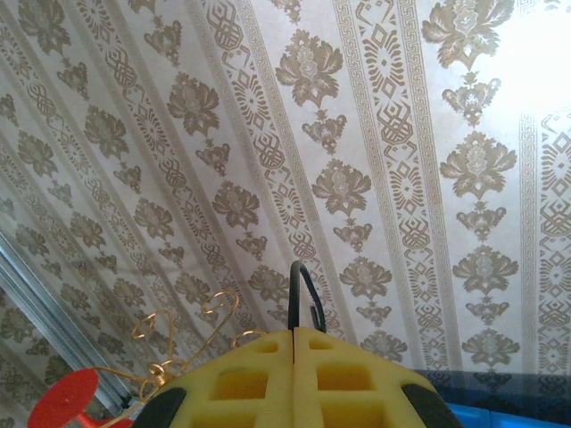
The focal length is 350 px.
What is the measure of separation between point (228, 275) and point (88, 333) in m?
0.426

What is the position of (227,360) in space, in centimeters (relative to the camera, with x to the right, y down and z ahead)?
(-1.3, 3.1, 7.3)

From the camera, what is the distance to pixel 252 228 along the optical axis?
18.50 inches

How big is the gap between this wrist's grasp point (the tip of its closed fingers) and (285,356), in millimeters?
20

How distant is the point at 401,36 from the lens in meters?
0.308

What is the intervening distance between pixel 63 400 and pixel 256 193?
0.313 meters

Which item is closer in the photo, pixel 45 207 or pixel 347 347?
pixel 347 347

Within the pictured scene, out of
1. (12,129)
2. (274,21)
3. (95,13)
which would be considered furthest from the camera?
(12,129)

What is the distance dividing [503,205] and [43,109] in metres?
0.576

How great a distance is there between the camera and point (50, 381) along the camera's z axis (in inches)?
27.50

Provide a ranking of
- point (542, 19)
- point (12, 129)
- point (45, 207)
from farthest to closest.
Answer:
point (45, 207)
point (12, 129)
point (542, 19)

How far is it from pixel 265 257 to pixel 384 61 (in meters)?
0.289

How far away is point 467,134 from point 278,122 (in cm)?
19.2

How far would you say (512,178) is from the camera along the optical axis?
0.346m

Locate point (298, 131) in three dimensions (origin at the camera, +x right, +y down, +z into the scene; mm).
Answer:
(11, -90, 382)

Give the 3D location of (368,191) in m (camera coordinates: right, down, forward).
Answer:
(0.091, -0.026, 0.396)

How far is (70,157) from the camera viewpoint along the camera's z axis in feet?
1.609

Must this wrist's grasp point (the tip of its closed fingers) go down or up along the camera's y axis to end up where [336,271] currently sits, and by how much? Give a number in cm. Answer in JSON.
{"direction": "down", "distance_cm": 4.2}

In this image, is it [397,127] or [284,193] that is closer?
[397,127]

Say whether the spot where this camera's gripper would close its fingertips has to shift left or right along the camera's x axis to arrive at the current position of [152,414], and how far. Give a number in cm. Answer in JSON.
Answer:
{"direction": "left", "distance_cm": 2.4}

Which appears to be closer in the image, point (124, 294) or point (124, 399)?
point (124, 294)

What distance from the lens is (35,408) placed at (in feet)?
1.234

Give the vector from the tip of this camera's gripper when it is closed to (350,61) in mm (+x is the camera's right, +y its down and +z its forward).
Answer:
(58, -181, 238)

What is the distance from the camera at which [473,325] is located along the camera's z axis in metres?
0.454

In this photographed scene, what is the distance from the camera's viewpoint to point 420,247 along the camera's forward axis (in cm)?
41.5

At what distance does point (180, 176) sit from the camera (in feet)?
1.498

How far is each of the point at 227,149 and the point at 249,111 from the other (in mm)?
57
